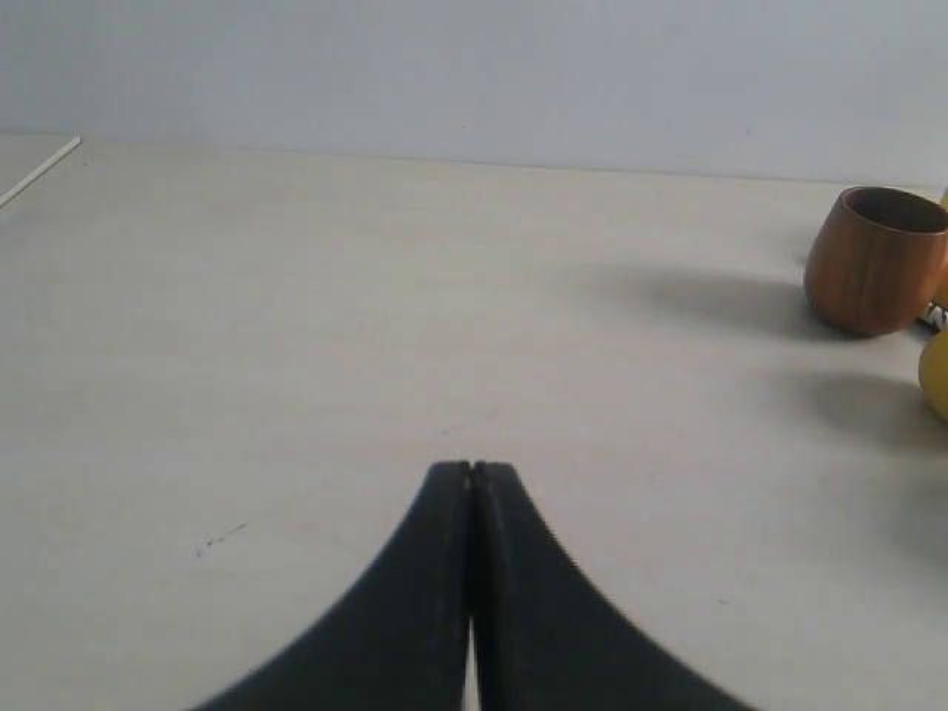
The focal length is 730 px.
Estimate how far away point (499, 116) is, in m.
0.640
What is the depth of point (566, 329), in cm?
45.8
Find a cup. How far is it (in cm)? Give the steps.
Location: (877, 255)
Endpoints: (852, 332), (899, 192)
Size in pixels = √((899 - 852)² + (332 - 192)²) = 148 px
Physical size ≈ 9.5 cm
Distance from the camera = focal length · physical size / size in pixels = 730 · 9.5 / 148 = 46.9 cm
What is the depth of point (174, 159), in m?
0.643
